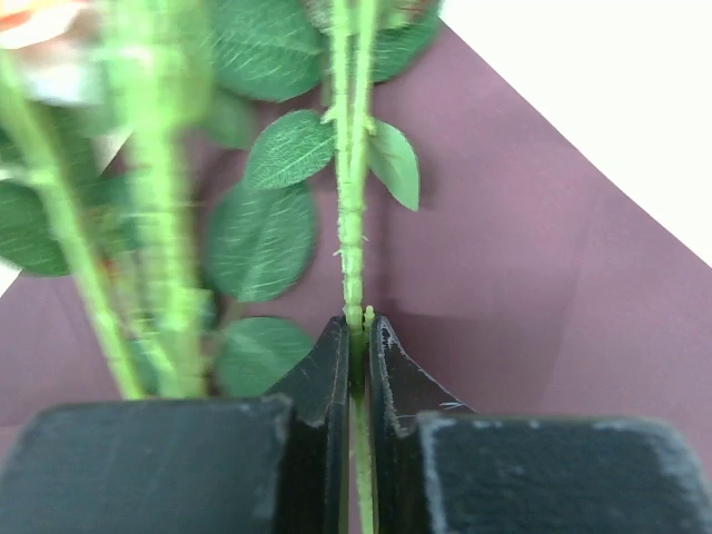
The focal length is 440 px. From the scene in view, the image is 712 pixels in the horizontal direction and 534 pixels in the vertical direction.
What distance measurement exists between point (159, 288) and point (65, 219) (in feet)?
0.12

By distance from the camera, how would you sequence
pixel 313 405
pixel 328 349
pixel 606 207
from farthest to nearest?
pixel 606 207
pixel 328 349
pixel 313 405

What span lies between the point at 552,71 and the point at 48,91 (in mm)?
145

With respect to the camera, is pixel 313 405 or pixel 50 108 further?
pixel 50 108

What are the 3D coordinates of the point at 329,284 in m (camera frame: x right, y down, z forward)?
(-0.012, 0.004, 0.150)

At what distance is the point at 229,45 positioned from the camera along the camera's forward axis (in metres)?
0.13

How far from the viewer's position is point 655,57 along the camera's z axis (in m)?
0.12

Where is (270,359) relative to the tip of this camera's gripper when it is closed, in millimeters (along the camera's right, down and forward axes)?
(-32, 12, 5)

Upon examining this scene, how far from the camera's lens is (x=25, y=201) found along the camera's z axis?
0.457 ft

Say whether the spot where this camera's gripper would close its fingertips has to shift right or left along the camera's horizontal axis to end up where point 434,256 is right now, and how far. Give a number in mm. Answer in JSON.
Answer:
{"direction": "right", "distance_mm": 24}

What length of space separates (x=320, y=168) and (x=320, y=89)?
0.082 ft

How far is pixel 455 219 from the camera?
13.9cm

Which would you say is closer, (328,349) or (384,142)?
(328,349)

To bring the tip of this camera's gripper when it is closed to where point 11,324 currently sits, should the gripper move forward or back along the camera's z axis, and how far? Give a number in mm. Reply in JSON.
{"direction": "forward", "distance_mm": 28}

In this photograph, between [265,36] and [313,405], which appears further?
[265,36]

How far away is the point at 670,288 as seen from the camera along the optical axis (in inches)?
5.17

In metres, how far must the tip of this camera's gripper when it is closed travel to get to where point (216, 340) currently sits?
0.05

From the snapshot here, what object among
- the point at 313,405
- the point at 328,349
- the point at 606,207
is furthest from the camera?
the point at 606,207

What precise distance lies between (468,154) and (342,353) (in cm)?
7.4

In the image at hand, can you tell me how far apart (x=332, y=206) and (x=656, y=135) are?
10.0 cm

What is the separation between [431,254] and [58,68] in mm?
118

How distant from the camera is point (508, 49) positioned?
130 millimetres

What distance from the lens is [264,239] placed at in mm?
148

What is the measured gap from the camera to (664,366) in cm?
13.5

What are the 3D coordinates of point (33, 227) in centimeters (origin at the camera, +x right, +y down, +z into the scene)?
(-11.0, -1.5, 14.3)

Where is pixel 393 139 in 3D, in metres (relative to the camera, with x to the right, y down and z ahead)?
(0.008, -0.040, 0.131)

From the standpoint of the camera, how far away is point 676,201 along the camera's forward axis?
0.13 meters
